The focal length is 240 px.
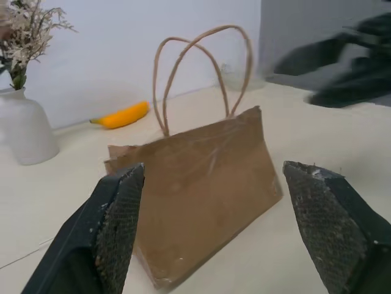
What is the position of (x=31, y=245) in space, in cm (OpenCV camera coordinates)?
(-20.2, 11.9, 29.4)

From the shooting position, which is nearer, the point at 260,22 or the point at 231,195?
the point at 231,195

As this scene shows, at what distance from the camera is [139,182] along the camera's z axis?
0.10 meters

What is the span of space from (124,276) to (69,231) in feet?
0.09

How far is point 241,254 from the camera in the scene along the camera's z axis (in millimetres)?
258

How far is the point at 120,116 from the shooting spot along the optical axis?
59.4 cm

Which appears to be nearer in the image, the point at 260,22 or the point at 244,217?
the point at 244,217

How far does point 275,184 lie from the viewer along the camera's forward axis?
315mm

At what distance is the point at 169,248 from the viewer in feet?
0.73

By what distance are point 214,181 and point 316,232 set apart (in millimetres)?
178

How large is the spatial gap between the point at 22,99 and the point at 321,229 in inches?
20.63

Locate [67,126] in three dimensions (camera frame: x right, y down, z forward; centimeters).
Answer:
(-33.4, -5.7, 62.5)

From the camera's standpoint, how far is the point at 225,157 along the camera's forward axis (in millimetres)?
265

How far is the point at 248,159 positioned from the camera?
28.7 cm

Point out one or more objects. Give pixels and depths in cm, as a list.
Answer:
- bag [202,178]: 24.5 cm

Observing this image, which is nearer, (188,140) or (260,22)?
(188,140)

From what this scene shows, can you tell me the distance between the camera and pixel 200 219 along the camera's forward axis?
0.24 metres
